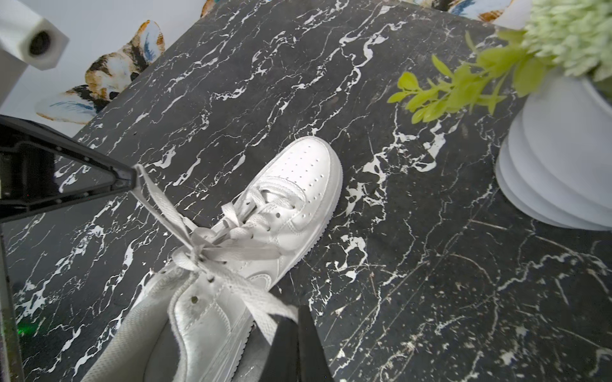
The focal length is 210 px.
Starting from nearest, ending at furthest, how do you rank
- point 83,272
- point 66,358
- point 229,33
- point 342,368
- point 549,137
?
point 549,137 → point 342,368 → point 66,358 → point 83,272 → point 229,33

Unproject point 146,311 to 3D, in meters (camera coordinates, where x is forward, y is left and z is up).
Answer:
(0.159, 0.112, -0.082)

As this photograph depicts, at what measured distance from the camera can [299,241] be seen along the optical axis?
0.192 metres

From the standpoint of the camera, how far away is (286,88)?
328 millimetres

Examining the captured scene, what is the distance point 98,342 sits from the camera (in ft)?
0.843

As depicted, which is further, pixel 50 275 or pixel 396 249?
pixel 50 275

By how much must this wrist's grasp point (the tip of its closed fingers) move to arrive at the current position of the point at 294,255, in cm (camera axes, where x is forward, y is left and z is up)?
(10.3, 0.3, -0.3)

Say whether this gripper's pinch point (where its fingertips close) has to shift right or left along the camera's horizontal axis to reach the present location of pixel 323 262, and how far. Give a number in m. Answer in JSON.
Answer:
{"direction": "right", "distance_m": 0.027}

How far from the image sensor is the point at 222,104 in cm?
35.1

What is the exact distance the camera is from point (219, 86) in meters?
0.369

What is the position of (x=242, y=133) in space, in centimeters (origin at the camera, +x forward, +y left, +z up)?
(31.7, 8.1, 8.3)

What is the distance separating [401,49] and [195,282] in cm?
35.8

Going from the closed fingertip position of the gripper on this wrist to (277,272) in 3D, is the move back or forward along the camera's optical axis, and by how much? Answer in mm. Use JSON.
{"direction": "forward", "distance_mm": 91}

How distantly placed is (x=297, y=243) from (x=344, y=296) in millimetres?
71

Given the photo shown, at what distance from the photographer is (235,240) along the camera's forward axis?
0.158 metres

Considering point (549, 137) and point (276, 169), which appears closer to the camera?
point (549, 137)

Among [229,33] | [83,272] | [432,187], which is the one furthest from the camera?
[229,33]

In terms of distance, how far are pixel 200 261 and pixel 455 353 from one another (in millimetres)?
212

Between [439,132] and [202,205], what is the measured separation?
30.4cm

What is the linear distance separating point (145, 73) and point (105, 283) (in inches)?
15.19

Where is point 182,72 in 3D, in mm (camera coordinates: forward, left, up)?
(411, 220, 216)

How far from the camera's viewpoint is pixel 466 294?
7.33 inches

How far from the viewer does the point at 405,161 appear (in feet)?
0.791

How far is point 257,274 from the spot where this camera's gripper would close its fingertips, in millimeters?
80

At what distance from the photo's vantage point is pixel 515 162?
163mm

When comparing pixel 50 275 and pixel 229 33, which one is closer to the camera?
pixel 50 275

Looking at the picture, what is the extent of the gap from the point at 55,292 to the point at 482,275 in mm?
520
